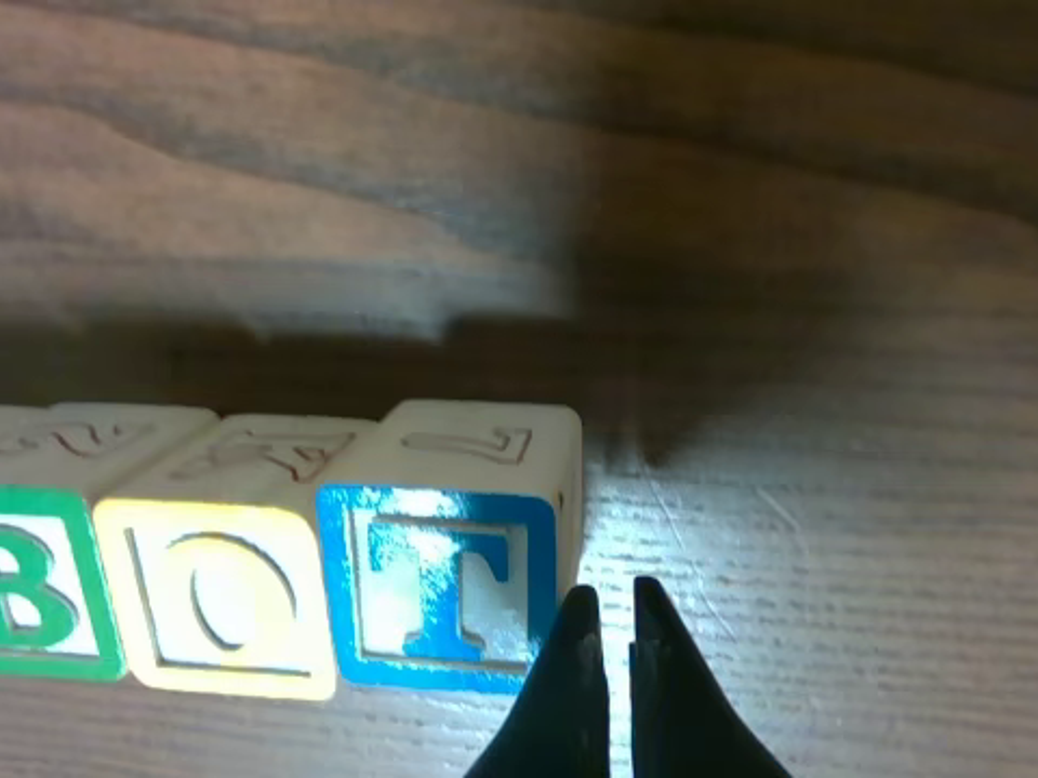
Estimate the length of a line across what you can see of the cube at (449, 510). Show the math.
Real size ≈ 4.1 cm
Opposite edges: (443, 689), (454, 402)
Size in pixels = √((454 - 443)² + (689 - 402)²) = 287 px
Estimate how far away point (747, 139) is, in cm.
9.7
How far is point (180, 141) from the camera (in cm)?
10.4
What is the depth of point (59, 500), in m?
0.089
